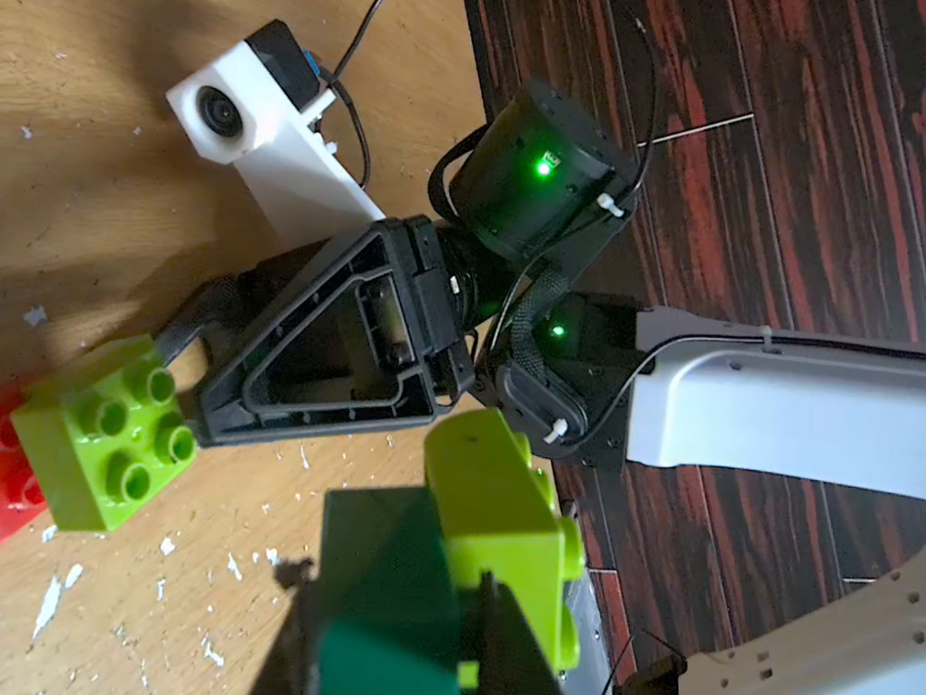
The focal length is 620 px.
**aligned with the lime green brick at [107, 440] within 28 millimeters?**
no

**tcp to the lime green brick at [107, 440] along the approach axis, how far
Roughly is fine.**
approx. 53 millimeters

